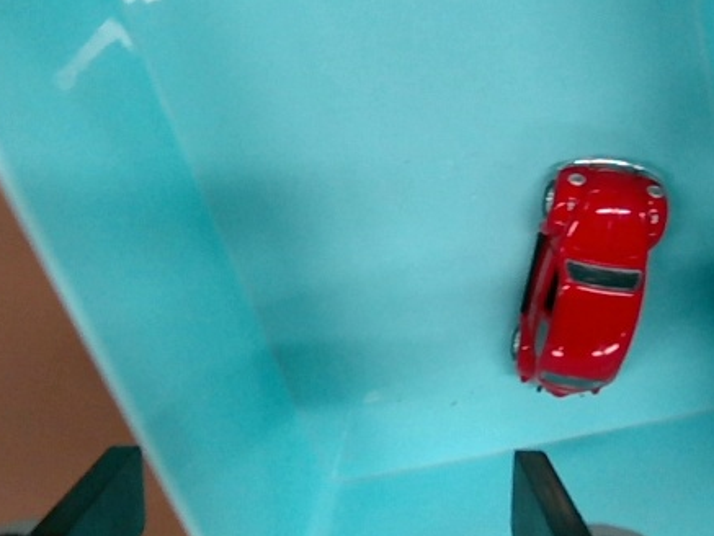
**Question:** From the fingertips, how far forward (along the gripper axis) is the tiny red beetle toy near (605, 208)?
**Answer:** Around 9.2 cm to go.

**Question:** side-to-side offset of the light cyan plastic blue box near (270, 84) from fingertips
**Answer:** Around 3.3 cm to the left.

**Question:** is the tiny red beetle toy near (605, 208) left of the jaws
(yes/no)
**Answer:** no

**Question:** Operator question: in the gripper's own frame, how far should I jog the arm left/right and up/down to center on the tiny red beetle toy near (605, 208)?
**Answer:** You'd move 10.3 cm to the right and 6.0 cm up.

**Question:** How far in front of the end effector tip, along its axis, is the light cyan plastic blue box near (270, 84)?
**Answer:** About 11.8 cm.

